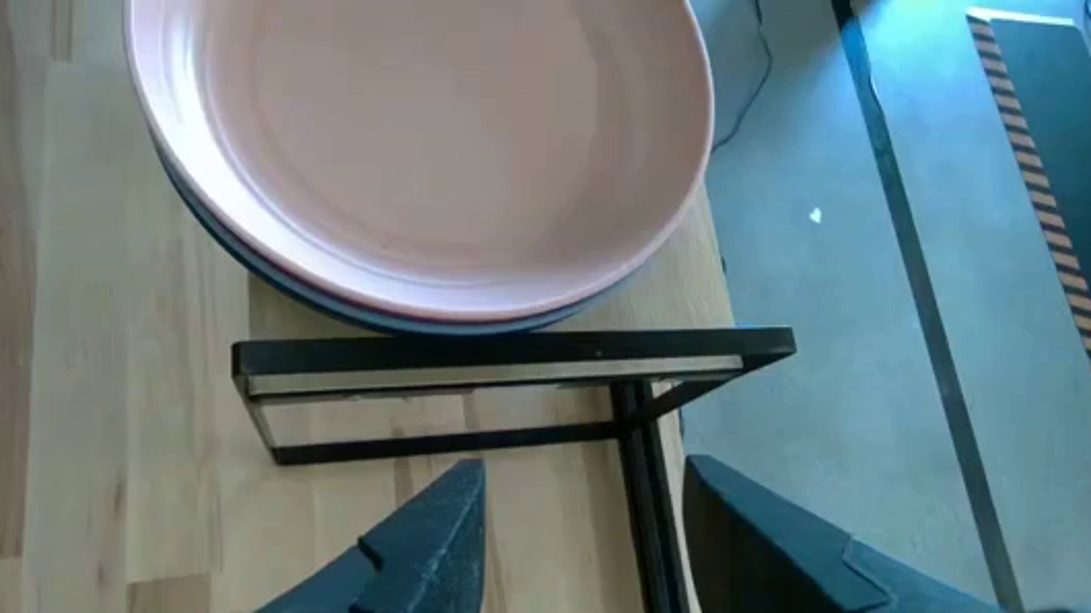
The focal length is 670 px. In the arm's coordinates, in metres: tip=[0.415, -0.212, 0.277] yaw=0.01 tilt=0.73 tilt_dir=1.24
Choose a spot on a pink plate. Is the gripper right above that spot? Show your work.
Pink plate: pixel (441, 147)
Going straight down, the gripper lands at: (397, 560)
Gap right in the picture ~ -0.012 m (measured parallel to the ground, though from here the point appears right of the landing spot)
Gap up in the picture ~ 0.139 m
Picture right, in the arm's axes = (cos(yaw), sin(yaw)) = (cos(0.01), sin(0.01)) = (1.000, 0.010)
Picture up, in the arm's axes = (-sin(yaw), cos(yaw)) = (-0.010, 1.000)
Move = gap right * picture right + gap up * picture up = -0.012 * (1.000, 0.010) + 0.139 * (-0.010, 1.000) = (-0.013, 0.139) m
Goal = tip + move = (0.415, -0.212) + (-0.013, 0.139) = (0.402, -0.073) m
Distance to move = sqrt((-0.013)**2 + 0.139**2) = 0.140 m
Lined up (within 0.02 m)? 0.140 >= 0.02, so no
